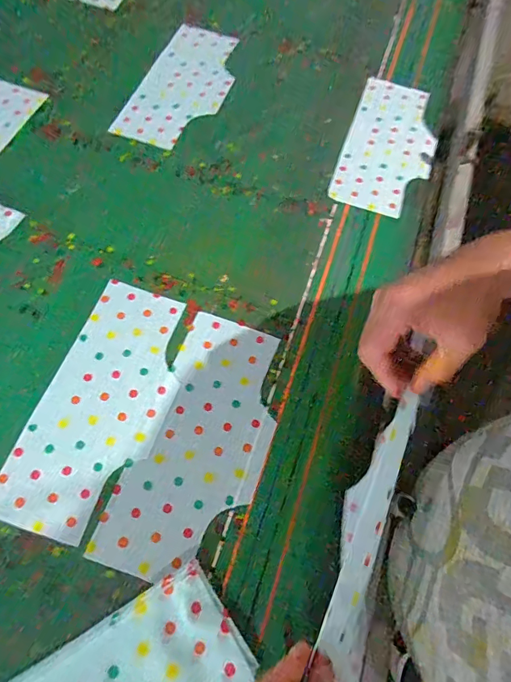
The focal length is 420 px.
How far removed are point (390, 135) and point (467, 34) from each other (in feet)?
1.120

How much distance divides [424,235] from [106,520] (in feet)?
1.804

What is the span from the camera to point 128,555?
0.408 m

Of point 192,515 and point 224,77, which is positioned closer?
point 192,515

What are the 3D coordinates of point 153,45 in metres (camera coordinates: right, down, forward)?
(-0.217, -0.625, 0.888)

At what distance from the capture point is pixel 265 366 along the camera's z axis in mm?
503

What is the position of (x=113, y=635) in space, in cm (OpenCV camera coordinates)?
(-12.6, 26.1, 37.3)

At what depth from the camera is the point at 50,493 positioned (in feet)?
1.411

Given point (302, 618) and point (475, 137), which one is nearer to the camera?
point (302, 618)

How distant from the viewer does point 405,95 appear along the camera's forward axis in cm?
72.6

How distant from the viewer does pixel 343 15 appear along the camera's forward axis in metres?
0.861

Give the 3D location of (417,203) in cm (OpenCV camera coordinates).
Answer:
(24.7, -20.9, 63.8)

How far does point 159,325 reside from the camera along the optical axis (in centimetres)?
51.7

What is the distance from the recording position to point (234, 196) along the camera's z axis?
1.972ft

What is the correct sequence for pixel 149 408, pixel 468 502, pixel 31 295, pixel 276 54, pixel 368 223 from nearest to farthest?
1. pixel 468 502
2. pixel 149 408
3. pixel 31 295
4. pixel 368 223
5. pixel 276 54

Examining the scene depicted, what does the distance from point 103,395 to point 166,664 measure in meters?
0.264

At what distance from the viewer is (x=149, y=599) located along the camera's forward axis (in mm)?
385

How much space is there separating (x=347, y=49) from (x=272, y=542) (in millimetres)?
1041

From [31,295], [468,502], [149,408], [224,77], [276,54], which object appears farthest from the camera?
[276,54]

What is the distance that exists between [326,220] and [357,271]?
9.2 centimetres

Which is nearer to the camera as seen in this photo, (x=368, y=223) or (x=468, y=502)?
(x=468, y=502)

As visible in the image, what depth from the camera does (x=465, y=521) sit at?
0.981 feet

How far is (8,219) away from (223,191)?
295mm
